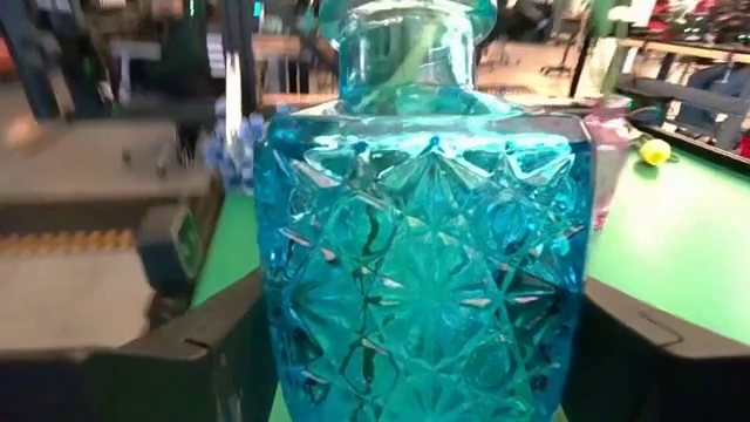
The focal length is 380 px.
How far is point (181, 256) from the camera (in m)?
0.263
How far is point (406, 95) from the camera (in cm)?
7.4
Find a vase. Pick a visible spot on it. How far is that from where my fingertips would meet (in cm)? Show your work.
Where the fingertips would meet: pixel (412, 276), depth: about 10.9 cm
Vase: pixel (425, 182), depth: about 6.4 cm
Forward = object depth - fingertip depth = 6.4 - 10.9 = -4.5 cm
Right of the fingertips: about -0.2 cm
Down from the fingertips: about -2.3 cm
Distance = sqrt(forward^2 + right^2 + down^2) = sqrt((-4.5)^2 + (-0.2)^2 + (-2.3)^2) = 5.1 cm
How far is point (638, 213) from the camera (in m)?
0.440
